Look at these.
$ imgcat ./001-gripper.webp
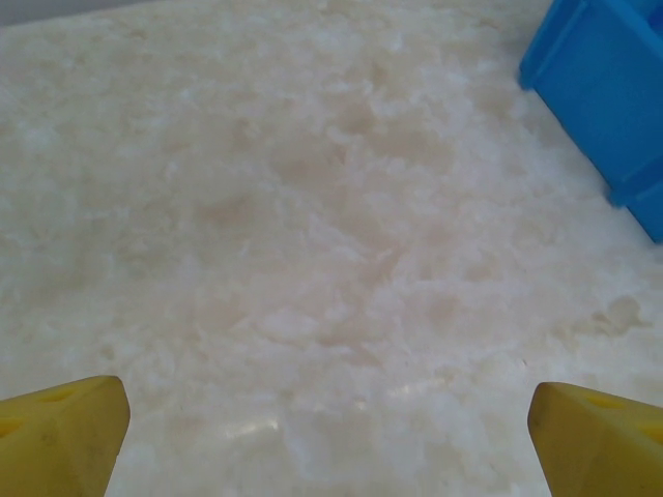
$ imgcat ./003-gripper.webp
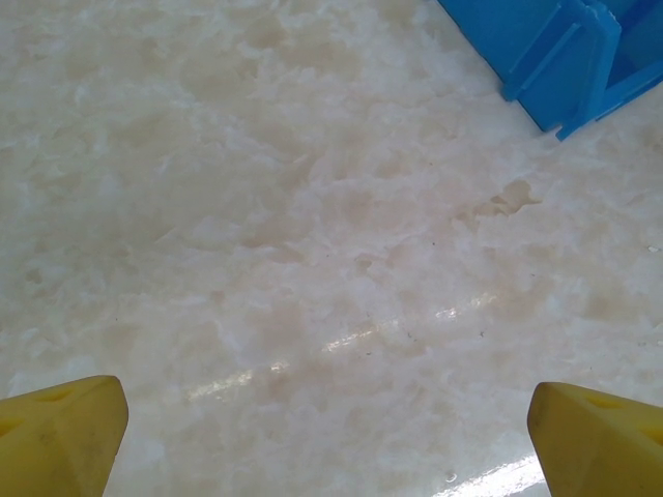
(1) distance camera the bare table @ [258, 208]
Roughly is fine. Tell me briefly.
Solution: 35 centimeters.
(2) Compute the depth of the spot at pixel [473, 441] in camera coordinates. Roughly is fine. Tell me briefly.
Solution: 31 centimeters or so.
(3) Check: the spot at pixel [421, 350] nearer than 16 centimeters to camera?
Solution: No.
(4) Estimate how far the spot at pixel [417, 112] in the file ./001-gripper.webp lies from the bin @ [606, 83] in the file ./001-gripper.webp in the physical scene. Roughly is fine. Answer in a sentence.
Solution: I get 15 centimeters.
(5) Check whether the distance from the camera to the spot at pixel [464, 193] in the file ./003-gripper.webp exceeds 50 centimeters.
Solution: No.
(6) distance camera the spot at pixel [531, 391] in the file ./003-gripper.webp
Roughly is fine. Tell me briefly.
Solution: About 32 centimeters from the camera.
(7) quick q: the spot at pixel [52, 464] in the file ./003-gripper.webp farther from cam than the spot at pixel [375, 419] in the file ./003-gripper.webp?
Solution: No.
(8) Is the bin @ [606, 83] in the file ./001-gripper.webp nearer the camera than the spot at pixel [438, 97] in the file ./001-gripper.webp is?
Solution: Yes.
